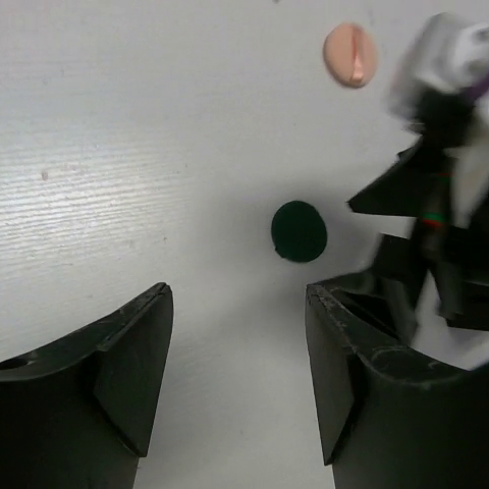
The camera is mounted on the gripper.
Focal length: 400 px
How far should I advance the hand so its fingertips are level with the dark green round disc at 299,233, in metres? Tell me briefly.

0.144 meters.

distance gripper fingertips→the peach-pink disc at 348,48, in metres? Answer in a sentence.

I estimate 0.315 meters.

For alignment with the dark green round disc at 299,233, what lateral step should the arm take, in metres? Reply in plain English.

0.044 meters to the right to line up with the dark green round disc at 299,233.

